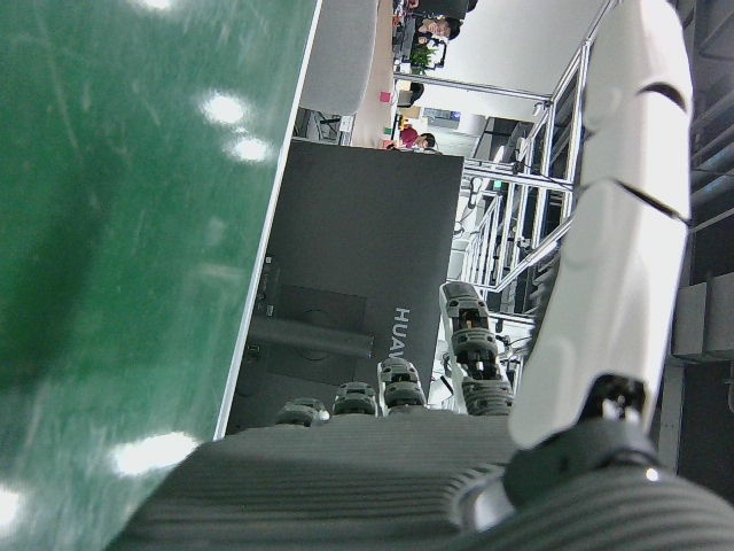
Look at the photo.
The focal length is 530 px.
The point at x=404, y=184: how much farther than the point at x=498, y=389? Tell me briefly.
It's 53.9 centimetres deeper.

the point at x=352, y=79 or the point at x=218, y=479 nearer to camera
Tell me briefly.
The point at x=218, y=479 is closer.

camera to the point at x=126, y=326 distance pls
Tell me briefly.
Approximately 15.0 centimetres.

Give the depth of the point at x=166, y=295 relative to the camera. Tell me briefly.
Maybe 17.6 centimetres.

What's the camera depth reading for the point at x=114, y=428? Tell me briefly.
15.5 centimetres.

